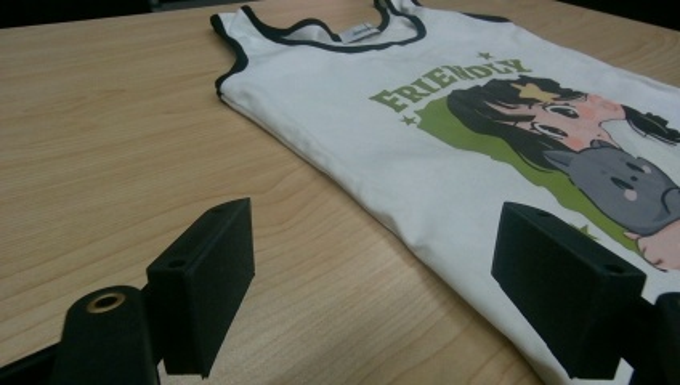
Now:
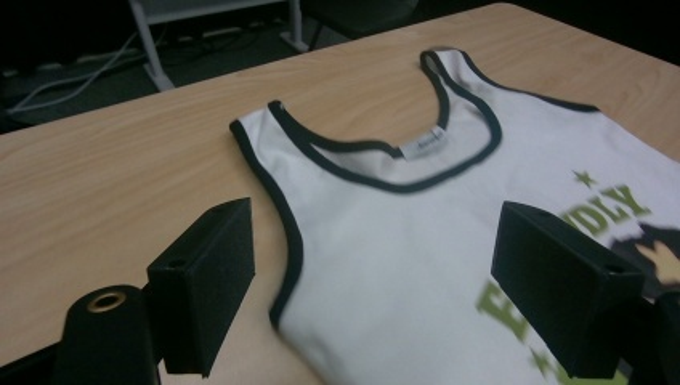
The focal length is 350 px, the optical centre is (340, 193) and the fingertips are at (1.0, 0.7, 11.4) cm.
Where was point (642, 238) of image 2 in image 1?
[517, 80]
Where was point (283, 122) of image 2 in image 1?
[250, 17]
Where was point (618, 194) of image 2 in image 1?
[509, 63]
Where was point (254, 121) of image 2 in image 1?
[228, 17]
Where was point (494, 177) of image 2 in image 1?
[412, 51]
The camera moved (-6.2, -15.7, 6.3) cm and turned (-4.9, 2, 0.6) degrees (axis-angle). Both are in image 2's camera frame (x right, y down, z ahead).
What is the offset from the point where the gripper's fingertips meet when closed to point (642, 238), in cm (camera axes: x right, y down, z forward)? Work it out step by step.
In image 1: (517, 80)
Lens distortion: small
Without the rotation = (517, 80) rotated by (4.9, -2, -0.6) degrees = (506, 46)
Shift in y = 46 − 238 = -192 px
Pixels from centre = 46 − 193 = -147 px
Depth = (focal length × move down − pixels from centre × move ahead) / shift = (350 × (-15.7) − (-147) × 6.3) / (-192) = (-5495 − (-926.1)) / (-192) = -4568.9 / (-192) = 23.8 cm
Right of the camera ≈ 20.8 cm
Down from the camera ≈ 3.1 cm
From the fingertips = (right, down, depth) − fingertips = (20.8, 3.1, 23.8) − (1.0, 0.7, 11.4) = (19.8, 2.4, 12.4) cm
Between the fingers? no
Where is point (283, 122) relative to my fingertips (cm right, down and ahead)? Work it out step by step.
In image 1: (250, 17)
Lens distortion: small
Without the rotation = (250, 17) rotated by (4.9, -2, -0.6) degrees = (230, -23)
Shift in y = -23 − 122 = -145 px
Pixels from centre = -23 − 193 = -216 px
Depth = (focal length × move down − pixels from centre × move ahead) / shift = (350 × (-15.7) − (-216) × 6.3) / (-145) = (-5495 − (-1360.8)) / (-145) = -4134.2 / (-145) = 28.5 cm
Right of the camera = (x − centre x) × depth / focal length = (283 − 340) × 28.5 / 350 = -4.6 cm
Down from the camera = (y − centre y) × depth / focal length = (122 − 193) × 28.5 / 350 = -5.8 cm
From the fingertips = (right, down, depth) − fingertips = (-4.6, -5.8, 28.5) − (1.0, 0.7, 11.4) = (-5.6, -6.5, 17.1) cm
Between the fingers? no
